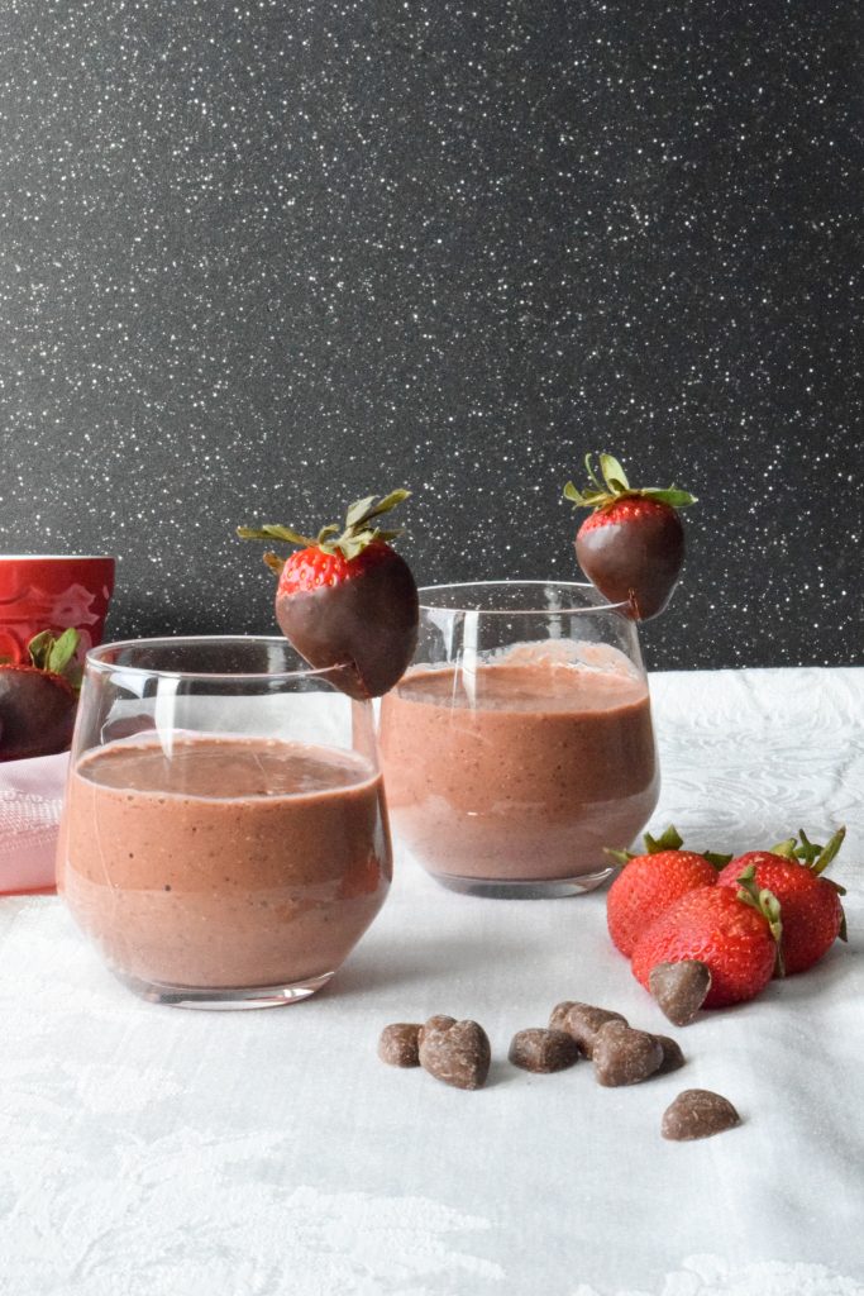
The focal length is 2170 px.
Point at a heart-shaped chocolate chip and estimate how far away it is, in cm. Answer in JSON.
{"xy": [698, 1115], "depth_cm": 49.3}
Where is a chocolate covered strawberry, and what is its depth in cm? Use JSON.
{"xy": [345, 596], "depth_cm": 55.0}
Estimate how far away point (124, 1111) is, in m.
0.501
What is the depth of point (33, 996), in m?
0.571
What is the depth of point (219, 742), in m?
0.563
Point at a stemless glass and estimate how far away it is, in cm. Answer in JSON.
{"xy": [220, 820], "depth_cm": 55.2}
